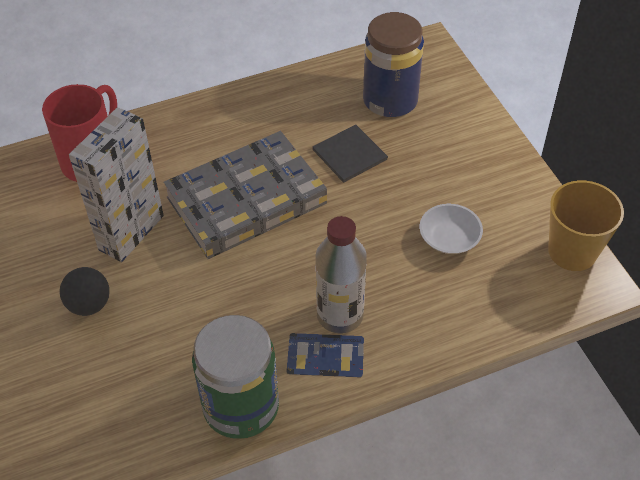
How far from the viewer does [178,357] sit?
1.113 metres

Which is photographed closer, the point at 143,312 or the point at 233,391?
the point at 233,391

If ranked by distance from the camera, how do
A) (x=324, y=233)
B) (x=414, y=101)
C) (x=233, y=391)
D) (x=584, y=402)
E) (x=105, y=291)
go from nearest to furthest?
(x=233, y=391) → (x=105, y=291) → (x=324, y=233) → (x=414, y=101) → (x=584, y=402)

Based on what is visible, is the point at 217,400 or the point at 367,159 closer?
the point at 217,400

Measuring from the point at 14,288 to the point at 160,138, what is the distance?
289mm

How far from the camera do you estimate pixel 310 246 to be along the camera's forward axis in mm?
1209

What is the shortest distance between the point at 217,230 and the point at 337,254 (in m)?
0.215

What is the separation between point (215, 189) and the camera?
1.227m

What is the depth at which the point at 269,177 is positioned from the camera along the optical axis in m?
1.238

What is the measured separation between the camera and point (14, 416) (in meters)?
1.069

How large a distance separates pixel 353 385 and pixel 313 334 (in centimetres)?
8.0

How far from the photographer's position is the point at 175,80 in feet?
8.014

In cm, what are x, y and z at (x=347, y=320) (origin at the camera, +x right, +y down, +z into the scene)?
(3.1, 9.2, 111.1)

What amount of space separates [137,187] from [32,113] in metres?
1.338

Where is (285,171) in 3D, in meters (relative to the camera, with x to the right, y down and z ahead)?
(-0.044, -0.087, 1.244)

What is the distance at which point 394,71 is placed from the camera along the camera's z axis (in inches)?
49.98

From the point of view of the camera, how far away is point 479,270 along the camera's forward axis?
1.184 m

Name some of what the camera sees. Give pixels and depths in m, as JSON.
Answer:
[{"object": "book", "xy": [245, 194], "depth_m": 1.221}, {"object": "bowl", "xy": [451, 228], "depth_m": 1.219}]
